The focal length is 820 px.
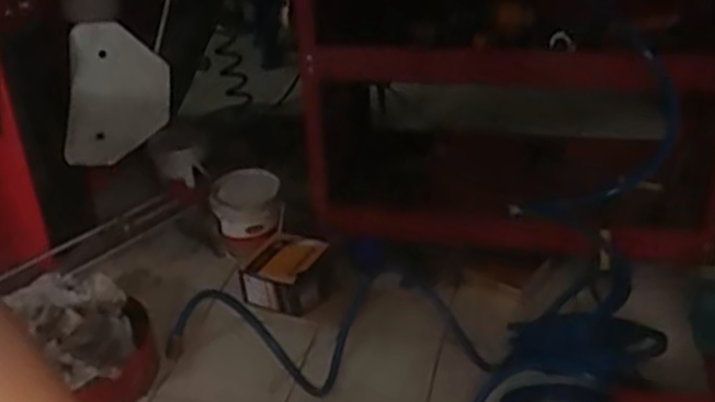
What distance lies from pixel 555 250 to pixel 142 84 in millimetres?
692

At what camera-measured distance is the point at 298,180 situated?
151.9cm

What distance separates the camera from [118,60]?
4.075 ft

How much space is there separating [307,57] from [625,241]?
1.880 feet

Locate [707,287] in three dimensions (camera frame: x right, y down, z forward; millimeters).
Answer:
(419, 103, 991)

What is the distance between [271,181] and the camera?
4.754ft

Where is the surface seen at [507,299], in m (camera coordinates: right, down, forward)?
(0.235, 0.154, 1.297)

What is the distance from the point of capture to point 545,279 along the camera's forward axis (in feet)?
4.13

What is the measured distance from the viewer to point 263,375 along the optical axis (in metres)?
1.17

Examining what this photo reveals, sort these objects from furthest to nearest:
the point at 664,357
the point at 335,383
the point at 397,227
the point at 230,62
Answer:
the point at 230,62, the point at 397,227, the point at 335,383, the point at 664,357

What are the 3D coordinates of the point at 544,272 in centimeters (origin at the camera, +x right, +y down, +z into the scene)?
(28.7, 11.0, 126.8)

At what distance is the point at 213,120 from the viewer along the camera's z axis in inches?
67.21

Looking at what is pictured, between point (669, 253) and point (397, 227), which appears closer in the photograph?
point (669, 253)

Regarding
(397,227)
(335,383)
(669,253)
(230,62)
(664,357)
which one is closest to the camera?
(664,357)

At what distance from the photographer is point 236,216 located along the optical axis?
135.6cm

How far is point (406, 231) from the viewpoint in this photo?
1.41 meters

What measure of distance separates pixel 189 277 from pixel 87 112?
334mm

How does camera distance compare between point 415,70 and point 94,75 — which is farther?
point 94,75

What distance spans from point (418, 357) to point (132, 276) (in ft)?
1.81

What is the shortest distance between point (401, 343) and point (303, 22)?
0.49 m

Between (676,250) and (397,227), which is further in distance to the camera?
(397,227)

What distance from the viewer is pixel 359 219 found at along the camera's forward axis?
1434 millimetres

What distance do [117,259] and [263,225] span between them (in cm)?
28.4
